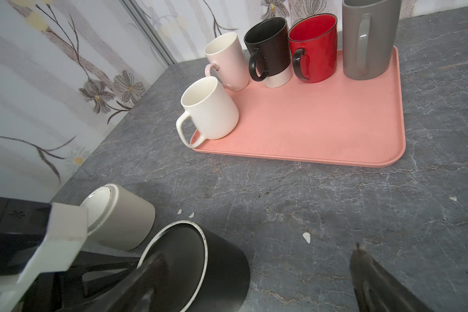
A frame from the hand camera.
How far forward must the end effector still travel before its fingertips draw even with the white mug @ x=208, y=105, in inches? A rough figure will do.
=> The forward distance from the fingertips along the tool axis to the white mug @ x=208, y=105 is 11 in.
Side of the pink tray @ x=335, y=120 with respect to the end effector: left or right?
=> Compared with the jaws, the pink tray @ x=335, y=120 is off to the right.
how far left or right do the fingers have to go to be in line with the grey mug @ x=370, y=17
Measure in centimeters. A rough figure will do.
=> The side-to-side move that centers the gripper on the grey mug @ x=370, y=17 is 16 cm right.
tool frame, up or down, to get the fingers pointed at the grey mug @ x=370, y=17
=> In the tool frame, the vertical direction toward the grey mug @ x=370, y=17 is up.
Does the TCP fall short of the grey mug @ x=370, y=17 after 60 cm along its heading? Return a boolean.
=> False
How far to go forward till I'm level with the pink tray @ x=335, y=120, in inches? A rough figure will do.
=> Ignoring sideways offset, the pink tray @ x=335, y=120 is ahead of the fingertips along the gripper's pointing direction by 9 in.
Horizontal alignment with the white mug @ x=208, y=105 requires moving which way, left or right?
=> Compared with the jaws, the white mug @ x=208, y=105 is off to the left.
